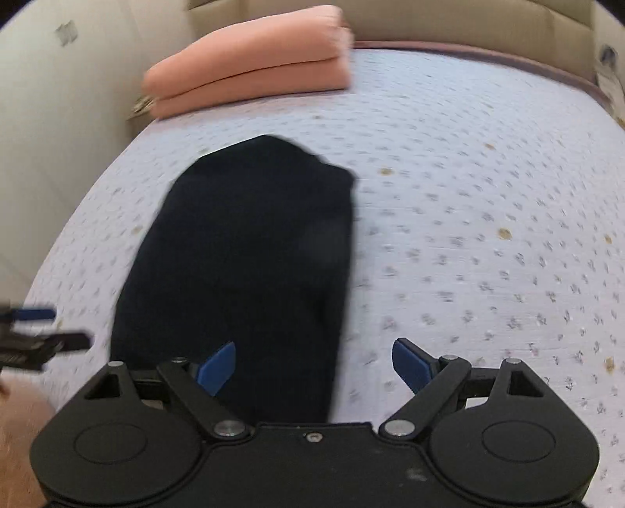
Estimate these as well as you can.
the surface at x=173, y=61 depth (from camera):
59.4 centimeters
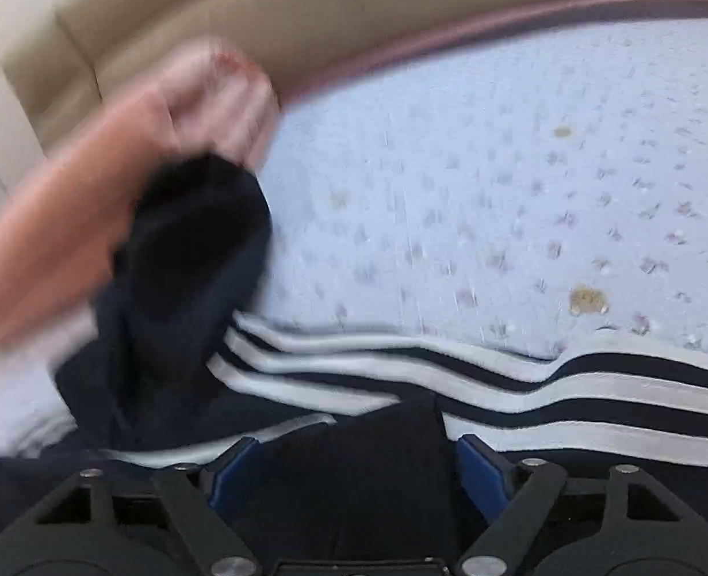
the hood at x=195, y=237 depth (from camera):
34.9 centimeters
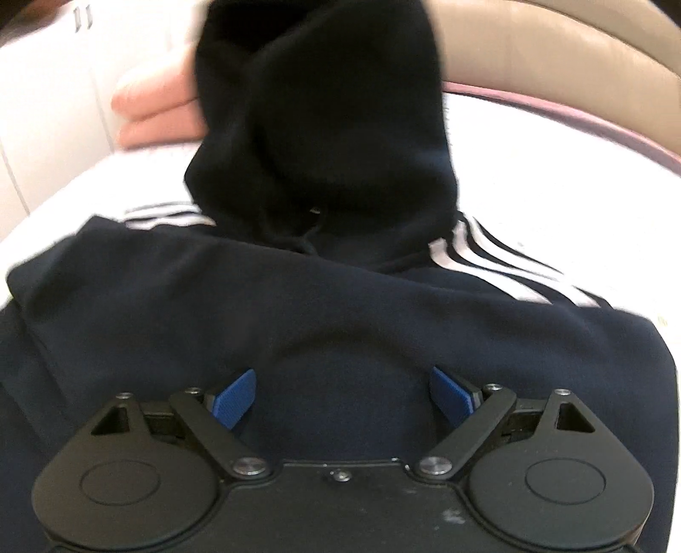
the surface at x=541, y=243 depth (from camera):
24.4 centimeters
